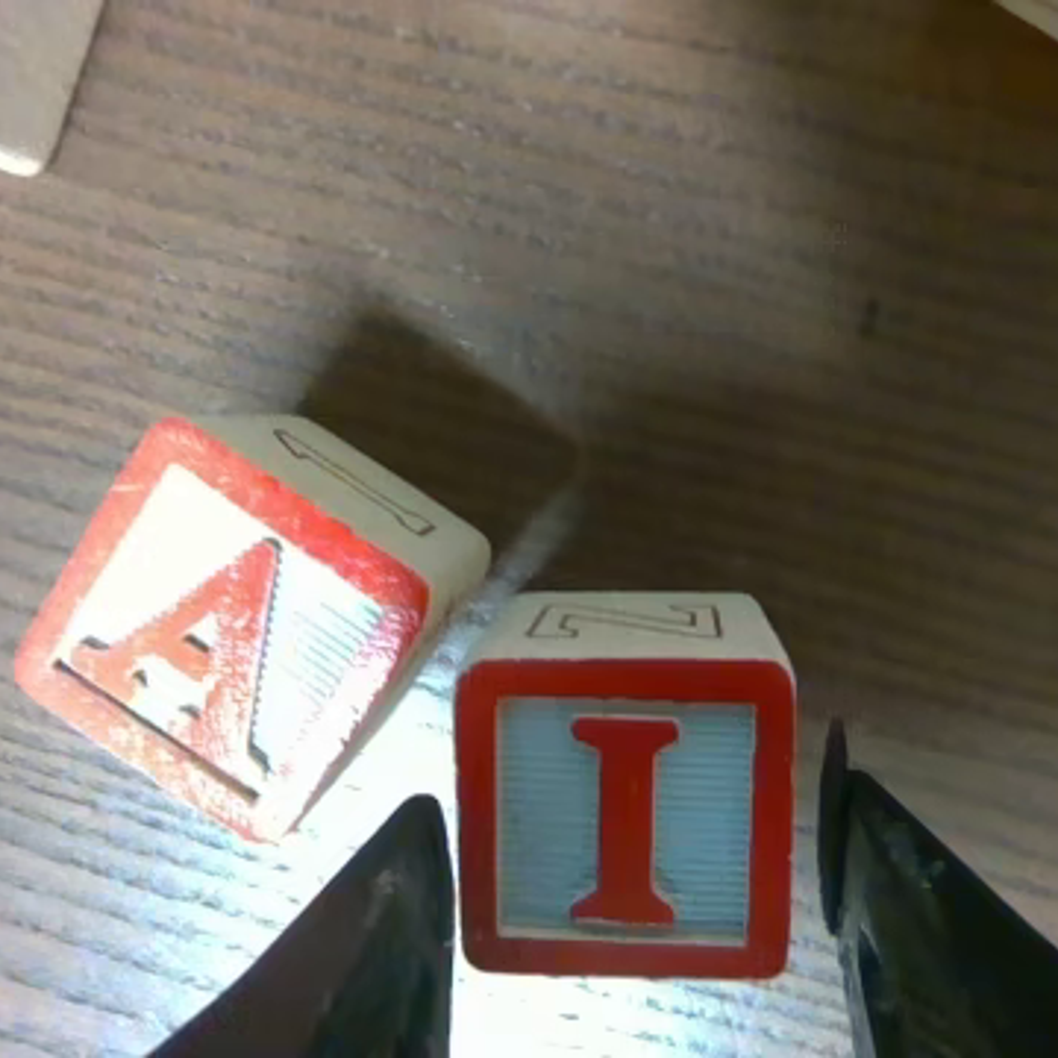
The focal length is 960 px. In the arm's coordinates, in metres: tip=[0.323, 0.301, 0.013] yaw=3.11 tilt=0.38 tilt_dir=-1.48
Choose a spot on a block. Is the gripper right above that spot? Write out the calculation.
Block: at (630, 686)
Spot straight below the gripper: (615, 875)
Gap right in the image ≈ 0.002 m
Gap up in the image ≈ 0.021 m
Image right, in the arm's axes = (cos(yaw), sin(yaw)) = (cos(3.11), sin(3.11)) = (-1.000, 0.032)
Image up, in the arm's axes = (-sin(yaw), cos(yaw)) = (-0.032, -1.000)
Move = gap right * image right + gap up * image up = 0.002 * (-1.000, 0.032) + 0.021 * (-0.032, -1.000) = (-0.003, -0.021) m
Goal = tip + move = (0.323, 0.301) + (-0.003, -0.021) = (0.320, 0.280) m
Length of the move = sqrt((-0.003)^2 + (-0.021)^2) = 0.021 m
Lined up (within 0.02 m)? 0.021 >= 0.02, so no
